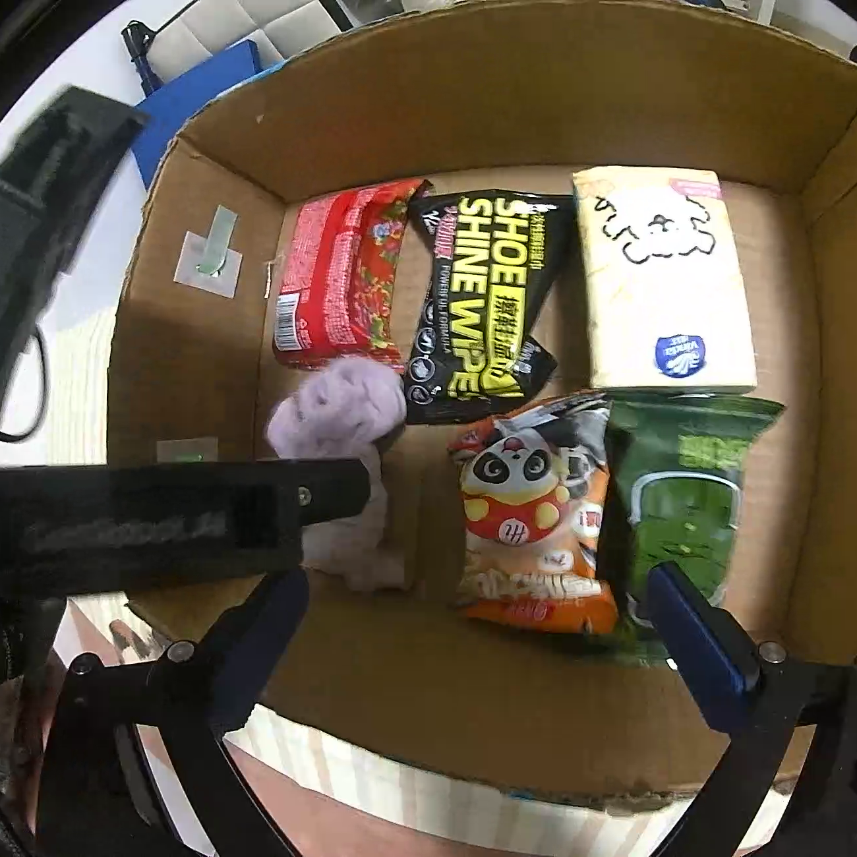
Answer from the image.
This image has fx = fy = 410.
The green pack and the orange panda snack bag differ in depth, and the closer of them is the green pack.
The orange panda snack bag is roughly 0.053 m across.
